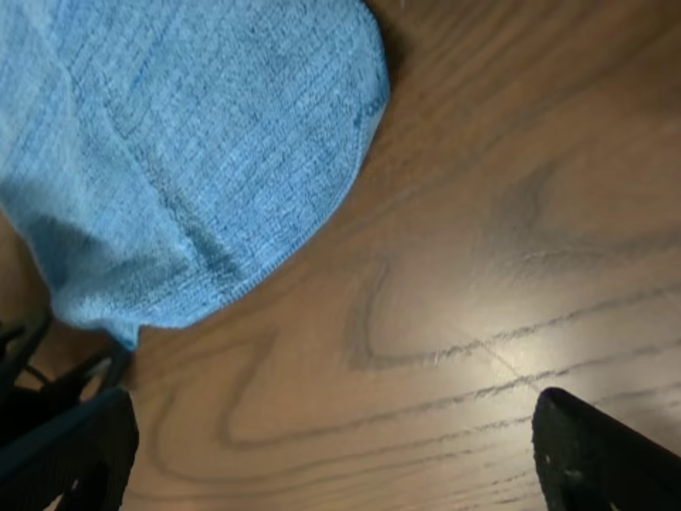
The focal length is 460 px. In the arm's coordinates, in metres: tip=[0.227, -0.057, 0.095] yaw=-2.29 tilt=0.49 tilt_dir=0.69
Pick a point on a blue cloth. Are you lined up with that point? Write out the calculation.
Blue cloth: pixel (166, 121)
Where the gripper would land: (455, 260)
Gap right in the image: about -0.150 m
Gap up in the image: about 0.048 m
Image right, in the arm's axes = (cos(yaw), sin(yaw)) = (cos(-2.29), sin(-2.29)) = (-0.659, -0.752)
Image up, in the arm's axes = (-sin(yaw), cos(yaw)) = (0.752, -0.659)
Move = gap right * image right + gap up * image up = -0.150 * (-0.659, -0.752) + 0.048 * (0.752, -0.659) = (0.135, 0.081) m
Target = tip + move = (0.227, -0.057) + (0.135, 0.081) = (0.362, 0.024) m
Length of the move = sqrt(0.135^2 + 0.081^2) = 0.157 m
Lined up (within 0.02 m)? 0.157 >= 0.02, so no
